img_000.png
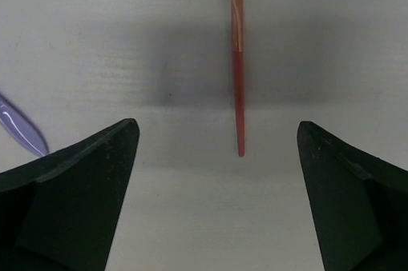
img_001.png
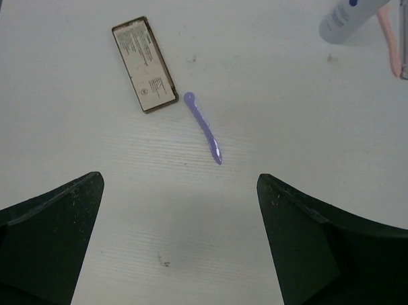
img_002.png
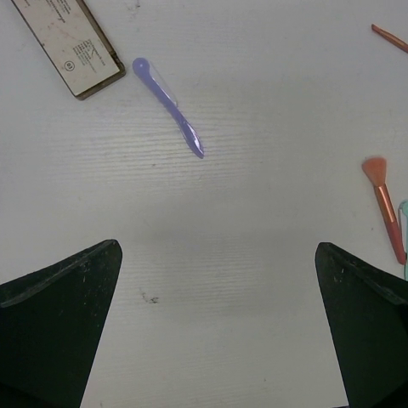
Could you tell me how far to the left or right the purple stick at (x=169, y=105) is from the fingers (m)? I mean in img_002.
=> 0.053 left
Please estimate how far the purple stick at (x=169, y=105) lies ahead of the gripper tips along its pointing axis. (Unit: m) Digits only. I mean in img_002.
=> 0.187
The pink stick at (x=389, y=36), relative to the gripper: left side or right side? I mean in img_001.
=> right
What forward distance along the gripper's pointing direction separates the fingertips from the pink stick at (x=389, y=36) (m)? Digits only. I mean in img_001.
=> 0.271
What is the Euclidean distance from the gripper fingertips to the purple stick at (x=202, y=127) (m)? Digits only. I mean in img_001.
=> 0.210
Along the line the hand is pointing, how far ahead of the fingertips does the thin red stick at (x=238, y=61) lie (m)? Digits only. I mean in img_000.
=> 0.035
